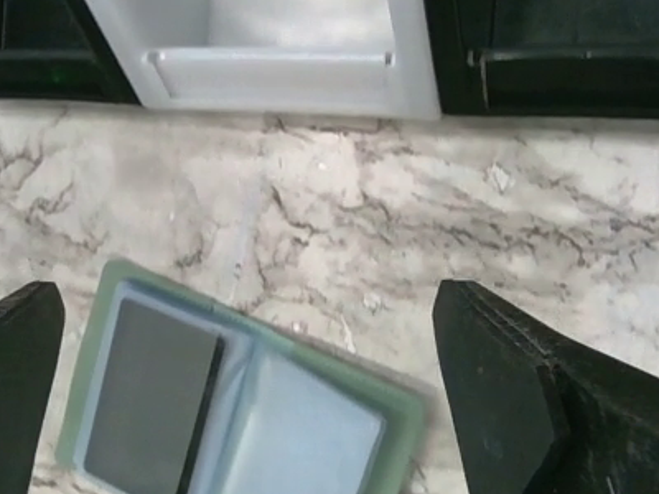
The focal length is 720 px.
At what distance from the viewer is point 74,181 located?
33.7 cm

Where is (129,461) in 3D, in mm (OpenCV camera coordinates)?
(-90, 96, 318)

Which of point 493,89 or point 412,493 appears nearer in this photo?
point 493,89

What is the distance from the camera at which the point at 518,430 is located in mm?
106

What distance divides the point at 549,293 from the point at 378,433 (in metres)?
0.080

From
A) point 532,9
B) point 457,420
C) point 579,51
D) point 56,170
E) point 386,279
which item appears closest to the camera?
point 457,420

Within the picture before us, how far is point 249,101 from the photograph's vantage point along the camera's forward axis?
0.265 meters

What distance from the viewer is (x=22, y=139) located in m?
0.348

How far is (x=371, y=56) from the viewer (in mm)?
237

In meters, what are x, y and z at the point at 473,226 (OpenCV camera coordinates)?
(0.053, -0.008, 0.271)

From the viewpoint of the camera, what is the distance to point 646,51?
20.9 cm

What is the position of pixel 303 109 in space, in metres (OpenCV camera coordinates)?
(-0.010, -0.051, 0.262)

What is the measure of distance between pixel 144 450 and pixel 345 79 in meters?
0.185

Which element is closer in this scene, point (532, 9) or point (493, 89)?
point (493, 89)

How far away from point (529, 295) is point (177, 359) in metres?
0.147

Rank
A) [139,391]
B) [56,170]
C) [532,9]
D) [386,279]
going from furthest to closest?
[56,170], [139,391], [386,279], [532,9]

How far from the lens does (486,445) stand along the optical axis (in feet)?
0.401

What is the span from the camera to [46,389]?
137 millimetres

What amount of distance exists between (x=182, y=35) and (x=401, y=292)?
0.134 meters

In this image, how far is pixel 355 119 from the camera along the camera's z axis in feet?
0.936

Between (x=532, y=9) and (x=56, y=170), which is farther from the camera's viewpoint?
(x=56, y=170)

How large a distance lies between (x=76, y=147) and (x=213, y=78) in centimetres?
11.0

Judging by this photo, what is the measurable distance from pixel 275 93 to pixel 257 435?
0.459 ft
